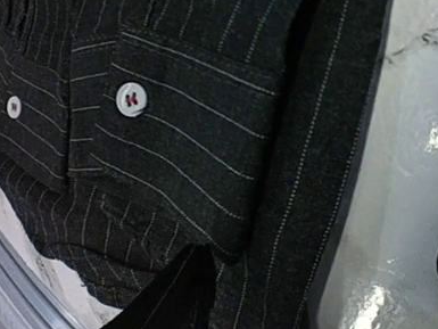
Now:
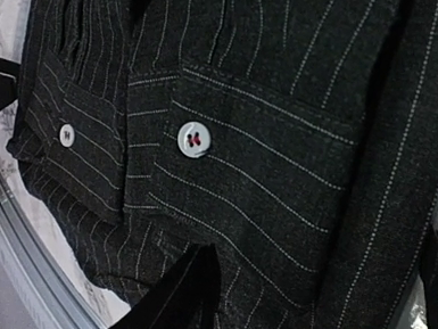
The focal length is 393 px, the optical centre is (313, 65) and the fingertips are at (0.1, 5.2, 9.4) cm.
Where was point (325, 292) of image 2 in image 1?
[256, 241]
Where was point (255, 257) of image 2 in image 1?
[189, 210]
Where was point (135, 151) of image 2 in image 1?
[78, 115]
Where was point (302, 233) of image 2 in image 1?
[229, 182]
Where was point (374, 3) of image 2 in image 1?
out of view
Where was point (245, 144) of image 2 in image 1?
[178, 100]
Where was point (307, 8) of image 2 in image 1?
out of view
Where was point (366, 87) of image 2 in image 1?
[286, 40]
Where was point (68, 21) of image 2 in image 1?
out of view
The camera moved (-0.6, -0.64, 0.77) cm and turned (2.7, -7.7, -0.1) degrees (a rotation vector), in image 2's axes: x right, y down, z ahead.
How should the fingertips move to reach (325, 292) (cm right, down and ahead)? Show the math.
Same point in image 1: (256, 241)
Lens distortion: too large to triangulate
Depth by eye ≈ 9.2 cm
Right of the camera ≈ 0.3 cm
Down from the camera ≈ 6.0 cm
From the fingertips = (right, down, depth) − fingertips = (0.3, 6.0, 9.2) − (0.1, 5.2, 9.4) = (0.2, 0.8, -0.2) cm
Between the fingers? yes
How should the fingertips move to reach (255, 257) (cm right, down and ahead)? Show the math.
Same point in image 1: (189, 210)
Lens distortion: too large to triangulate
Depth by eye ≈ 10.1 cm
Right of the camera ≈ -1.6 cm
Down from the camera ≈ 5.4 cm
From the fingertips = (right, down, depth) − fingertips = (-1.6, 5.4, 10.1) − (0.1, 5.2, 9.4) = (-1.7, 0.2, 0.7) cm
Between the fingers? maybe
